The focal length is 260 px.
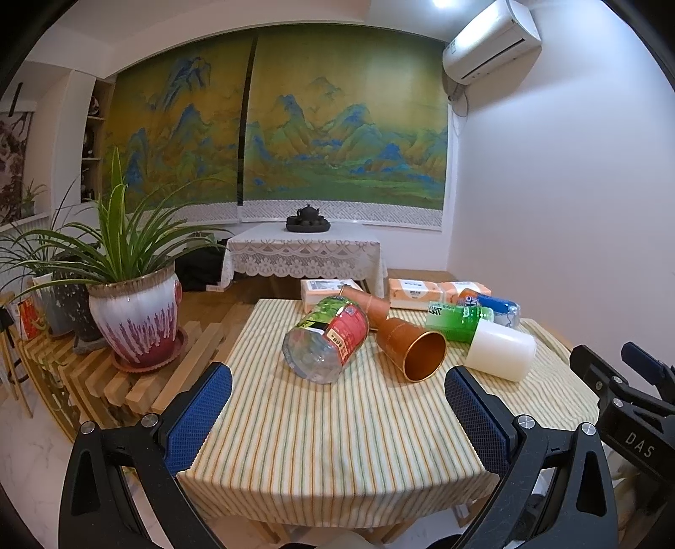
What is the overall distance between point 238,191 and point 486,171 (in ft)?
5.473

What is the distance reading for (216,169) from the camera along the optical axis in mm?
1583

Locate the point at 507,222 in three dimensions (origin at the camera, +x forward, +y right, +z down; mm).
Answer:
(1179, 923, -358)

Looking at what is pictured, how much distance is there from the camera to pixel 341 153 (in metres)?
1.626

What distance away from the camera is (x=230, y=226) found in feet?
5.693

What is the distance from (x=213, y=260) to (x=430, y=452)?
1.363 meters

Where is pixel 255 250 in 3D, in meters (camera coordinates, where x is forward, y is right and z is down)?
(1.136, -0.380, -0.170)

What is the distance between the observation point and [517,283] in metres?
1.111

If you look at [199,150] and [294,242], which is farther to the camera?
[199,150]

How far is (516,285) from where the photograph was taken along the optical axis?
3.681ft

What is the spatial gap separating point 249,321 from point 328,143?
155.2 cm

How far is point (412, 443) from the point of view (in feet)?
0.736

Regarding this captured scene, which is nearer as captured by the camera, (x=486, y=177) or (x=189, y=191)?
(x=486, y=177)

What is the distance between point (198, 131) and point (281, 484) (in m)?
2.097

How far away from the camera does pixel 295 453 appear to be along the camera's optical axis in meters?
0.208

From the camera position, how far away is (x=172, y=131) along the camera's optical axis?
1.425 meters

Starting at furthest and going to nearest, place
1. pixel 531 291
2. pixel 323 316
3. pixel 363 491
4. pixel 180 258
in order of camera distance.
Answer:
1. pixel 180 258
2. pixel 531 291
3. pixel 323 316
4. pixel 363 491

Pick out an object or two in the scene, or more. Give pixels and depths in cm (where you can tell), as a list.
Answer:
- white cup (501, 349): 29.2 cm
- potted plant (135, 321): 26.3 cm
- copper cup (411, 349)
- clear bottle (326, 343)
